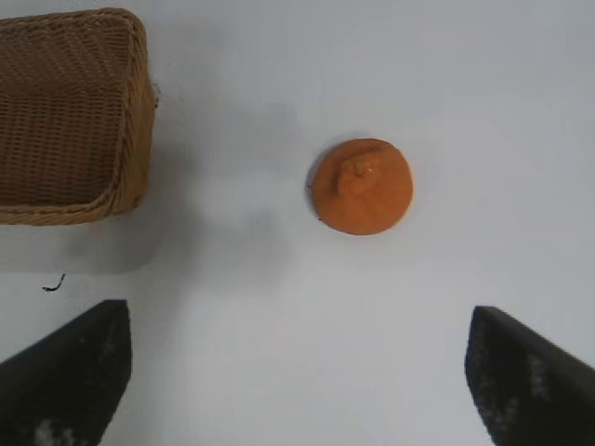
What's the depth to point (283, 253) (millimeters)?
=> Looks like 386mm.
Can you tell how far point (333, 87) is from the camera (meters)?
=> About 0.403m.
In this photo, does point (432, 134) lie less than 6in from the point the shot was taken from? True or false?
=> False
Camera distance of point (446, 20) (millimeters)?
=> Somewhere near 395mm.
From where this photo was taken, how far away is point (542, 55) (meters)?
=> Roughly 0.379m.
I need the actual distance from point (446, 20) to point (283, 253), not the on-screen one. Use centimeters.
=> I get 23.3cm.
